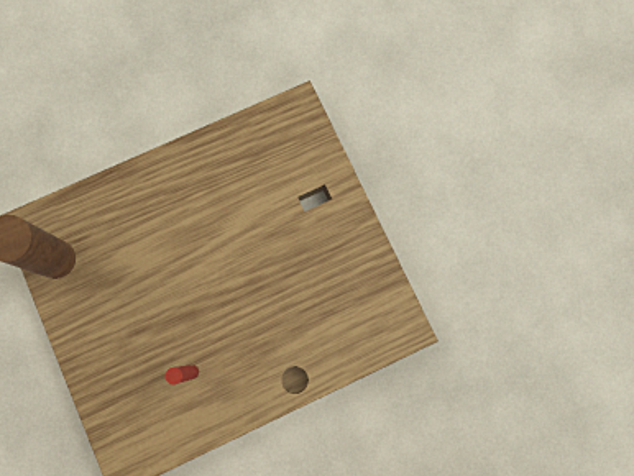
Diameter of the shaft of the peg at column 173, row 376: 6 mm
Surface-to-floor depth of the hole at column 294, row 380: 11 mm
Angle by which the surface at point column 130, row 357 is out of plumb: 90°
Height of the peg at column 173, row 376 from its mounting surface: 67 mm
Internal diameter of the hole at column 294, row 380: 12 mm
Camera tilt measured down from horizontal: 81°
